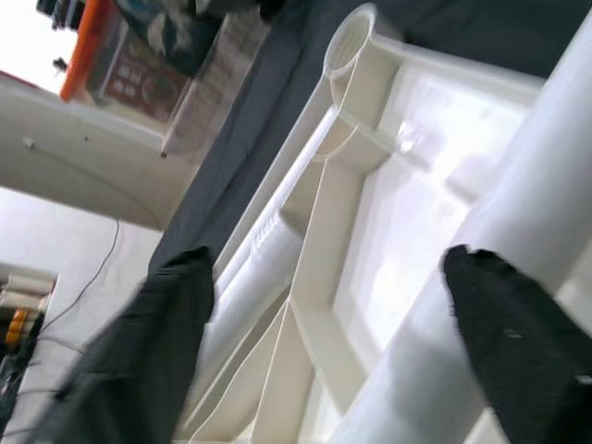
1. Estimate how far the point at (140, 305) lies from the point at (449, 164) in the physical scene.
5.9 inches
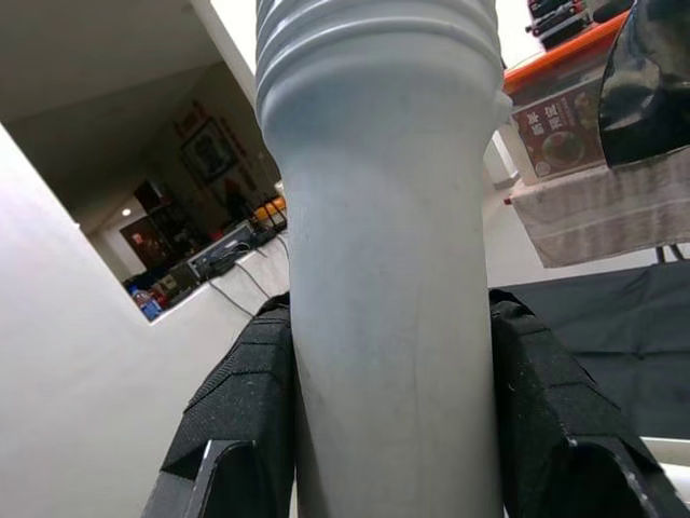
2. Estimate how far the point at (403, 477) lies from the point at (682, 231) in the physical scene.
39.1 inches
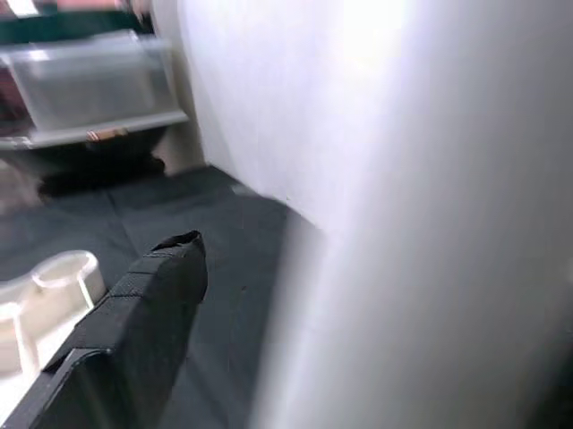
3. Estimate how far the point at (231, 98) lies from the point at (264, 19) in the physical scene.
6.4 inches
